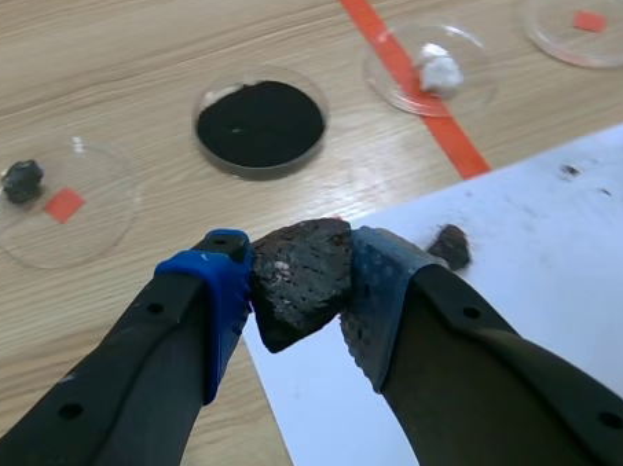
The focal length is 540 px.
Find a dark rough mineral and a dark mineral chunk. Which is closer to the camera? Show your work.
Dark rough mineral: at (300, 281), depth ≈ 13.1 cm
Dark mineral chunk: at (450, 246), depth ≈ 28.8 cm
Comparison: 13.1 < 28.8
Answer: dark rough mineral
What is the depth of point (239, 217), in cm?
32.0
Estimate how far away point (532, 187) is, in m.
0.324
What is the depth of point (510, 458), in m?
0.082
